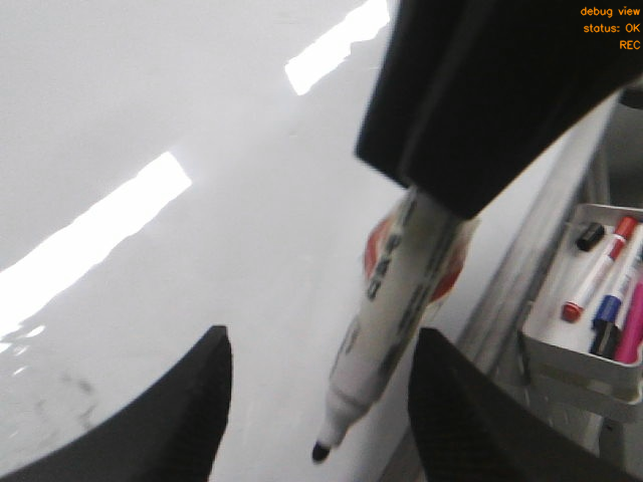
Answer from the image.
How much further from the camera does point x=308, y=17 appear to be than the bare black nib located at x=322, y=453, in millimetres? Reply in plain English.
With the bare black nib located at x=322, y=453 set to zero depth, point x=308, y=17 sits at 175 mm.
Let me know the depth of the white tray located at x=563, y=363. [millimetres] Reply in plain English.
In camera coordinates, the white tray located at x=563, y=363 has a depth of 397 mm.
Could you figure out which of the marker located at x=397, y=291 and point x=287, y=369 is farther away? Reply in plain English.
Of the two, the marker located at x=397, y=291 and point x=287, y=369, the farther is point x=287, y=369.
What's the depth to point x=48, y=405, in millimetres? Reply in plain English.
The z-distance from the camera to point x=48, y=405 is 174 mm.
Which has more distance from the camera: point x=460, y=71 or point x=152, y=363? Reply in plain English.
Looking at point x=152, y=363 and point x=460, y=71, the one further back is point x=152, y=363.
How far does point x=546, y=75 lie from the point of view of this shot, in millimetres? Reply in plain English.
The z-distance from the camera to point x=546, y=75 is 104 mm.
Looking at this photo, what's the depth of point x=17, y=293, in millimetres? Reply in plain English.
The depth of point x=17, y=293 is 189 mm.
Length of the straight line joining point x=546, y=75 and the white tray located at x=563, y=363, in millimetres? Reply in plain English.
Between point x=546, y=75 and the white tray located at x=563, y=363, the distance is 357 mm.
